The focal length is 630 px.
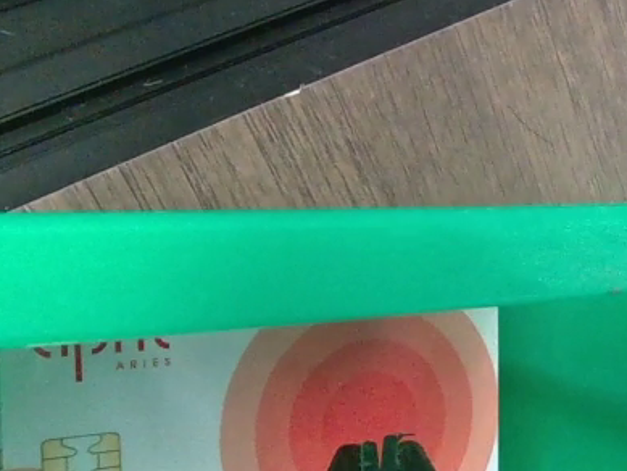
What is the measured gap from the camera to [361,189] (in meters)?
0.141

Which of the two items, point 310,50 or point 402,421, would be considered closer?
point 402,421

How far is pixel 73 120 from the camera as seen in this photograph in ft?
0.492

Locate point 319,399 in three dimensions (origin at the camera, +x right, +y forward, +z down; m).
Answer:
(0.001, 0.109, 0.028)

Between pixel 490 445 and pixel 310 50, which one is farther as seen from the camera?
pixel 310 50

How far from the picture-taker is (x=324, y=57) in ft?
0.541

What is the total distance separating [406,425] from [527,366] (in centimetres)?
2.8

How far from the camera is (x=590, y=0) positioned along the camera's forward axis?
157mm

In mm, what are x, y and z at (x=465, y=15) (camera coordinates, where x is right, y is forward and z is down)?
(41, 170, -60)

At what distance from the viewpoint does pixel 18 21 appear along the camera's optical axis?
0.538 feet

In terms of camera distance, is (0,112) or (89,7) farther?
(89,7)

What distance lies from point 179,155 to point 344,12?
0.065 metres

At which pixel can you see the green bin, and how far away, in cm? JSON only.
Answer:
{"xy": [337, 262], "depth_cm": 5.7}

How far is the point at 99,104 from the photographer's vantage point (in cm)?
15.2

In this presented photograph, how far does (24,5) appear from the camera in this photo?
0.541 ft

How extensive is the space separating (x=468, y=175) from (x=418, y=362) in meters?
0.055

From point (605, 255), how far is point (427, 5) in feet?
0.402

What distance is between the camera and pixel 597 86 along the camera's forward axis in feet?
0.518
